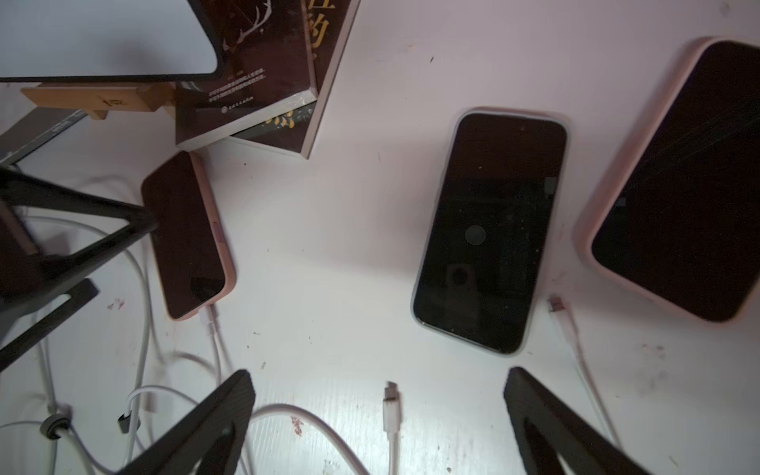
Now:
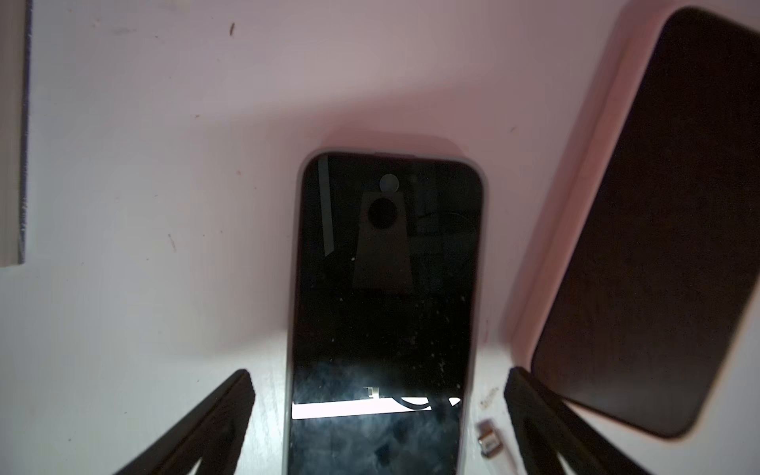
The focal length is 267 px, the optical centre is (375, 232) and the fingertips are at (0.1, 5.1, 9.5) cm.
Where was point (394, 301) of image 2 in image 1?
[501, 193]
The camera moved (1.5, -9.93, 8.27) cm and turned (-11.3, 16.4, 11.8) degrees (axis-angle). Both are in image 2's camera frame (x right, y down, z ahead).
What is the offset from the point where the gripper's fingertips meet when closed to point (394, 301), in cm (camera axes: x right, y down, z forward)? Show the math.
Same point in image 1: (501, 193)
Lens distortion: small
With the camera's turn undone = (501, 193) rotated by (11.3, -16.4, -11.8) degrees = (406, 126)
Disparity in y = 126 − 301 = -175 px
Pixels from centre = 126 − 232 = -106 px
Depth = (focal length × move down − pixels from centre × move ahead) ÷ disparity = (267 × (-9.93) − (-106) × 8.27) ÷ (-175) = (-2651.31 − (-876.62)) ÷ (-175) = -1774.69 ÷ (-175) = 10.1 cm
Right of the camera ≈ 0.7 cm
Down from the camera ≈ 2.4 cm
From the fingertips = (right, down, depth) − fingertips = (0.7, 2.4, 10.1) − (0.1, 5.1, 9.5) = (0.6, -2.7, 0.6) cm
Between the fingers? no
